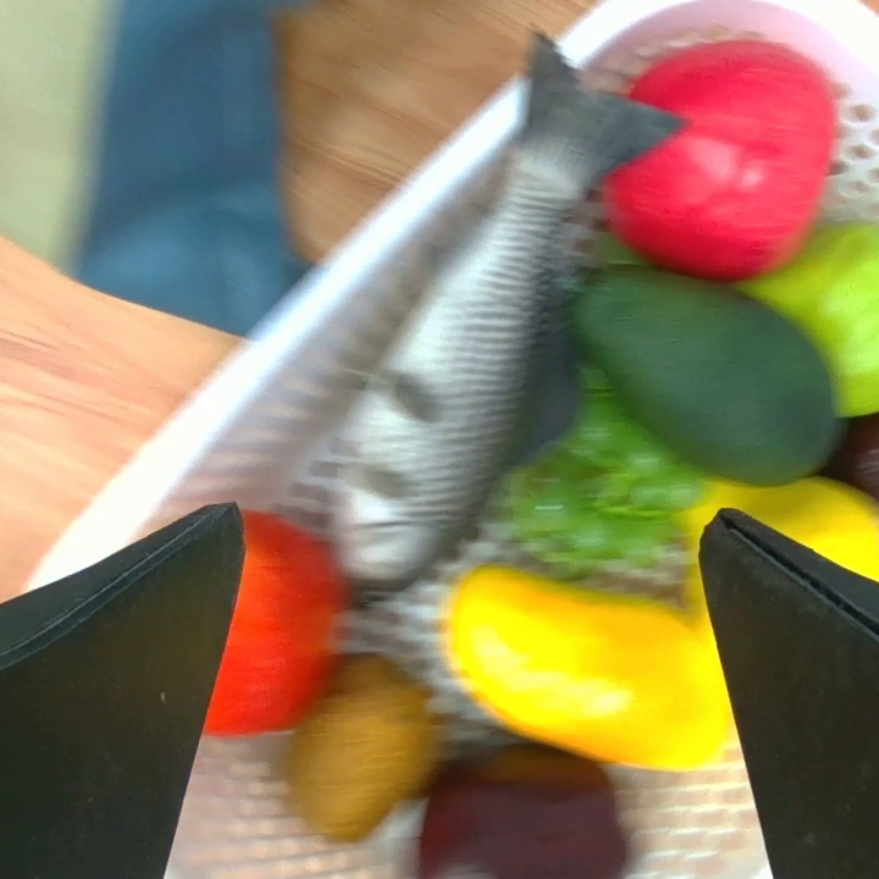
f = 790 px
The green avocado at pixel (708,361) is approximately 5cm in width.
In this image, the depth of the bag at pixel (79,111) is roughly 22cm.
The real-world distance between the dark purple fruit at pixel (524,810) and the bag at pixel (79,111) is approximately 26cm.
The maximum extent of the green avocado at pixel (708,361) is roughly 9cm.
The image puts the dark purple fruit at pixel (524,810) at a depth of 27cm.
